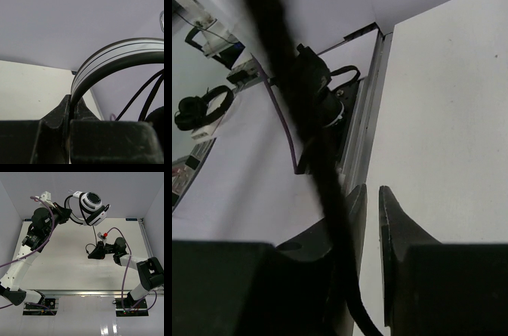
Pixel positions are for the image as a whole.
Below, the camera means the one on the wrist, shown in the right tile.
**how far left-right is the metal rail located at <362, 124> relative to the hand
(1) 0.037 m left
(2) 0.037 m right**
1

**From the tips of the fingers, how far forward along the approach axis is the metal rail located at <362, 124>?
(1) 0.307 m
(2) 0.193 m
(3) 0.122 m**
1

